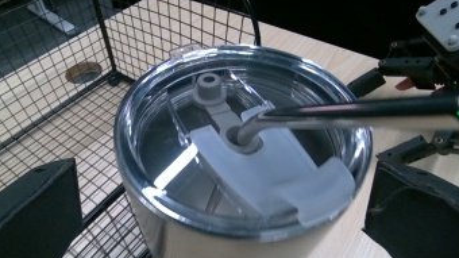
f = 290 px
How wide is the lid at pixel (246, 191), for grasping purposes, in millimeters?
Answer:
80 millimetres
How far away from the viewer does the lid at pixel (246, 191) sit, in millimeters?
Answer:
89 millimetres
